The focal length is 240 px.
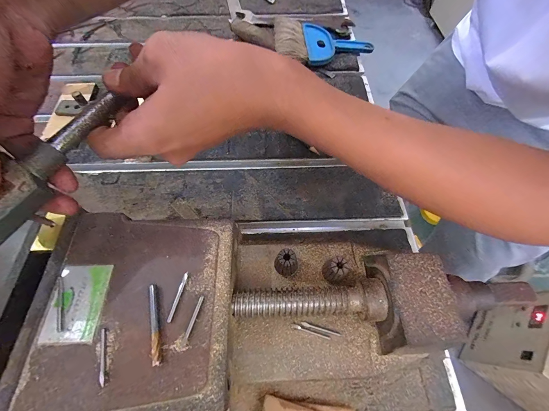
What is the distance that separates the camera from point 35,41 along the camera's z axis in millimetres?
142

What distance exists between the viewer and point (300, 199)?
323 mm

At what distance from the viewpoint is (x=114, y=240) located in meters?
0.190

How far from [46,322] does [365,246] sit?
25.2 cm

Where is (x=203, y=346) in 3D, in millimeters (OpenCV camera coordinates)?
(-46, 91, 157)

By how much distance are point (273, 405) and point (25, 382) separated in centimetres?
18.1

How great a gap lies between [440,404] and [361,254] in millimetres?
158

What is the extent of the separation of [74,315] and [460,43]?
2.047 ft

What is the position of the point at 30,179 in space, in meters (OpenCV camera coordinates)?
(-0.142, -0.015, 0.141)

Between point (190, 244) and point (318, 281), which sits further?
point (318, 281)

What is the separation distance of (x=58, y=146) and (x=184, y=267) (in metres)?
0.112

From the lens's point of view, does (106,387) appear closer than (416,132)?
Yes

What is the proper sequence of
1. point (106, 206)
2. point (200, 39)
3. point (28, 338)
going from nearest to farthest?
point (200, 39)
point (28, 338)
point (106, 206)

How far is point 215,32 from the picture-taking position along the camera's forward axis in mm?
510

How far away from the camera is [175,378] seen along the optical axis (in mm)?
150

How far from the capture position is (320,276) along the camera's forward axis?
21.6cm

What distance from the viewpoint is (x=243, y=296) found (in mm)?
186

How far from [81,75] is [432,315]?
0.605m

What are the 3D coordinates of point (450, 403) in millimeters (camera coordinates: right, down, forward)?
(164, 184, 226)

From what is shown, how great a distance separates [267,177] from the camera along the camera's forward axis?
1.114 feet

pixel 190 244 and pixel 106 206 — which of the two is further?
pixel 106 206

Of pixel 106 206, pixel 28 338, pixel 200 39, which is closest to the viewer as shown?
pixel 200 39

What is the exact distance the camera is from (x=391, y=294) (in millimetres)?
174
